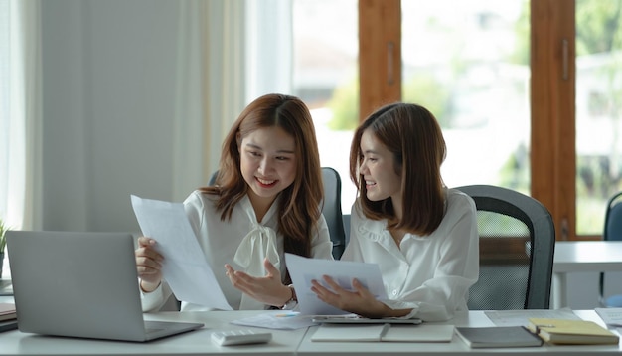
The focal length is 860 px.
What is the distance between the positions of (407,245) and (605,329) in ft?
2.04

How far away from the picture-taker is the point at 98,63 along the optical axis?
4371 mm

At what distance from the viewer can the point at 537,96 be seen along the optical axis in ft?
14.9

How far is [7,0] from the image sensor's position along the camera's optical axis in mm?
3830

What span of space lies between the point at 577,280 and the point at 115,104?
8.33 ft

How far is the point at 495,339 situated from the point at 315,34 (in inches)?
126

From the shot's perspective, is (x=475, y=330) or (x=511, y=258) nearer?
(x=475, y=330)

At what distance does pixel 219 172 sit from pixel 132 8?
2.16 m

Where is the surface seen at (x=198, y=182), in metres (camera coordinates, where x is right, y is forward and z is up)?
(-0.56, 4.32, -0.02)

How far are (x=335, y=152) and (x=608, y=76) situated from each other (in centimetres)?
151

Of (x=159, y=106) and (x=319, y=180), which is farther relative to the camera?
(x=159, y=106)

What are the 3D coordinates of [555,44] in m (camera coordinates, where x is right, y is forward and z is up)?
(1.28, 4.51, 0.70)

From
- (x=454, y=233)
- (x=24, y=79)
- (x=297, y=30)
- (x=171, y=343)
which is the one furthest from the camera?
(x=297, y=30)

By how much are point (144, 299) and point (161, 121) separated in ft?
8.11

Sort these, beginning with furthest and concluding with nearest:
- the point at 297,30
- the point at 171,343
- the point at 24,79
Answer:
the point at 297,30 → the point at 24,79 → the point at 171,343

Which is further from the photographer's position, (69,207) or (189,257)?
(69,207)

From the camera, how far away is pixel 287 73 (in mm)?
4332

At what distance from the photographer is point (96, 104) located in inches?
172

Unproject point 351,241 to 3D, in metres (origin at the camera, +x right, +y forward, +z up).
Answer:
(0.11, 2.30, -0.17)

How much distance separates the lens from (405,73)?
181 inches

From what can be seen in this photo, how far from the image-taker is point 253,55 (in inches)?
171

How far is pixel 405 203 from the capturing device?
213cm

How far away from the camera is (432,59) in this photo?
4.60 m
